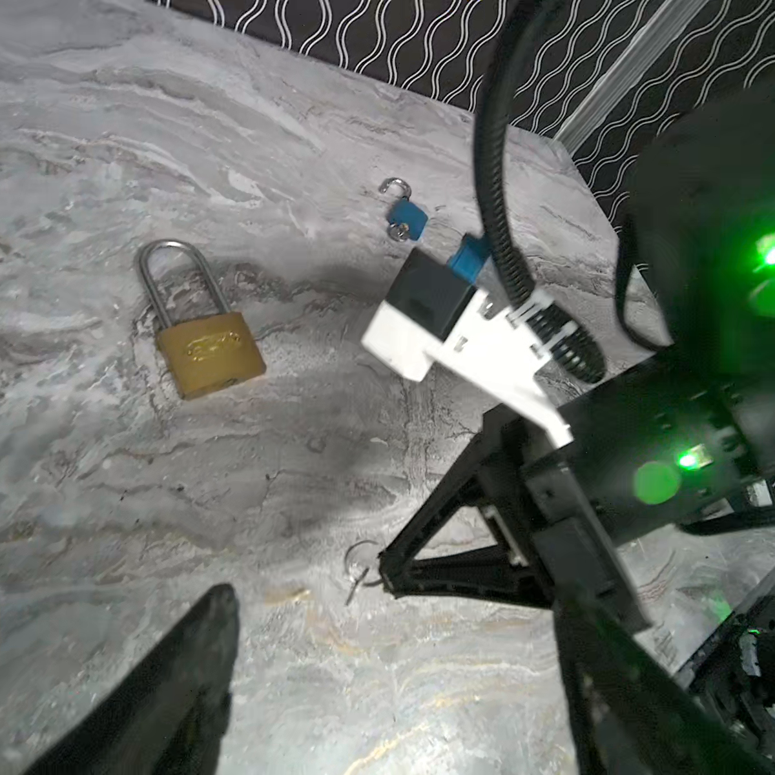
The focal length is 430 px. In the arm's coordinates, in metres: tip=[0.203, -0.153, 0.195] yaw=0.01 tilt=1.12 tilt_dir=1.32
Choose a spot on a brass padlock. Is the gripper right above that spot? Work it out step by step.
Brass padlock: at (214, 359)
Spot straight below the gripper: (231, 651)
Error right in the picture ≈ -0.044 m
Error up in the picture ≈ 0.152 m
Picture right, in the arm's axes = (cos(yaw), sin(yaw)) = (cos(0.01), sin(0.01)) = (1.000, 0.010)
Picture up, in the arm's axes = (-sin(yaw), cos(yaw)) = (-0.010, 1.000)
Move = error right × picture right + error up × picture up = -0.044 × (1.000, 0.010) + 0.152 × (-0.010, 1.000) = (-0.046, 0.152) m
Target = tip + move = (0.203, -0.153) + (-0.046, 0.152) = (0.157, -0.001) m
Length of the move = √((-0.046)² + 0.152²) = 0.159 m
Lined up (within 0.02 m)? 0.159 ≥ 0.02, so no
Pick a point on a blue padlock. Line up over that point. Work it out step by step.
Blue padlock: at (407, 219)
Spot straight below the gripper: (231, 651)
Error right in the picture ≈ 0.107 m
Error up in the picture ≈ 0.368 m
Picture right, in the arm's axes = (cos(yaw), sin(yaw)) = (cos(0.01), sin(0.01)) = (1.000, 0.010)
Picture up, in the arm's axes = (-sin(yaw), cos(yaw)) = (-0.010, 1.000)
Move = error right × picture right + error up × picture up = 0.107 × (1.000, 0.010) + 0.368 × (-0.010, 1.000) = (0.103, 0.369) m
Target = tip + move = (0.203, -0.153) + (0.103, 0.369) = (0.306, 0.216) m
Length of the move = √(0.103² + 0.369²) = 0.383 m
Lined up before the move (within 0.02 m)? 0.383 ≥ 0.02, so no
